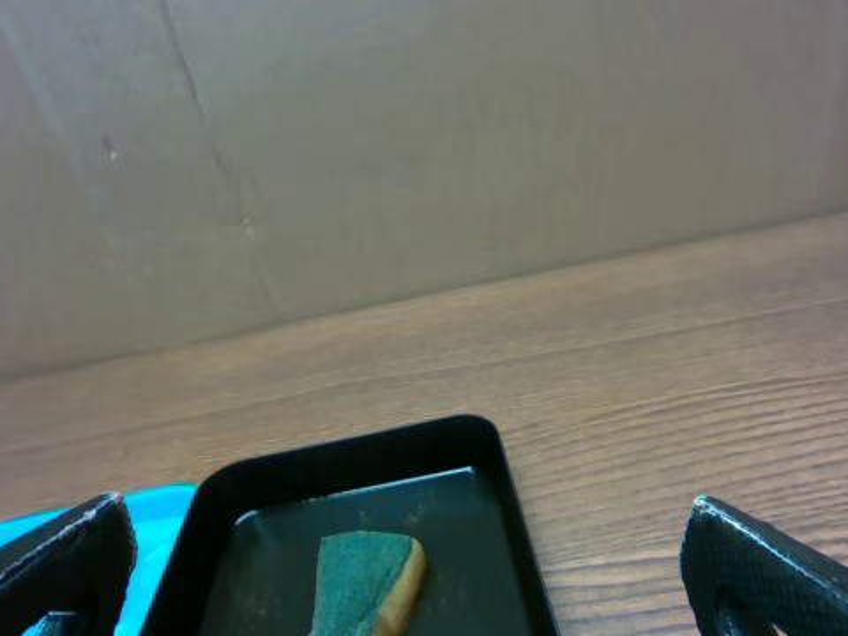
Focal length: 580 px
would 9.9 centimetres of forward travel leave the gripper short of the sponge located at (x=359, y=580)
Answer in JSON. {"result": true}
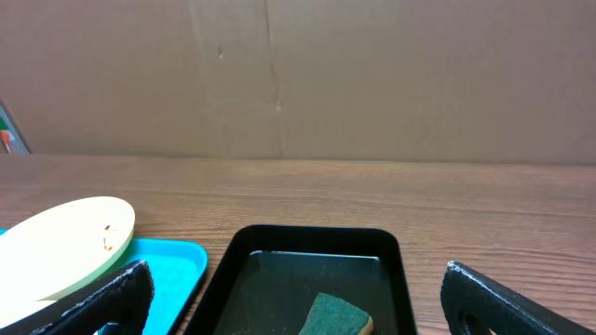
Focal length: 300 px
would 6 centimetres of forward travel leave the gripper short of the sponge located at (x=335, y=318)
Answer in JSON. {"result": true}
